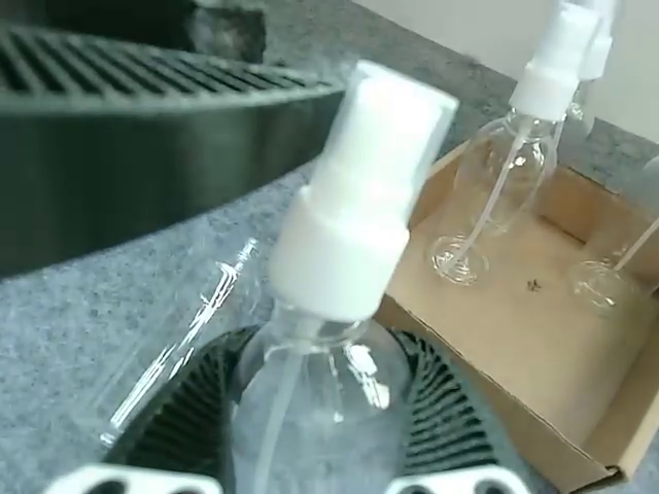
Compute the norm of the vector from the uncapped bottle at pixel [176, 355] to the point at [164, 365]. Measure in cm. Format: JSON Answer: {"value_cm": 0.7}
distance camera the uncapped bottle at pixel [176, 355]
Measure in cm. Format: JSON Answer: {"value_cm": 22.4}
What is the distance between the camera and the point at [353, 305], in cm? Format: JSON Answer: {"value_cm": 8.7}
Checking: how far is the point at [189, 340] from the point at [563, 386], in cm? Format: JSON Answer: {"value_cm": 18.8}
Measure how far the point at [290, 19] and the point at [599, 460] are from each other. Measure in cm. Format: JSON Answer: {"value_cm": 43.2}
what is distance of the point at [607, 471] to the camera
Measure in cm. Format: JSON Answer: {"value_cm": 17.3}
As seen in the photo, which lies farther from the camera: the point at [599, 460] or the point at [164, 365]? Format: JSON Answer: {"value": "point at [164, 365]"}
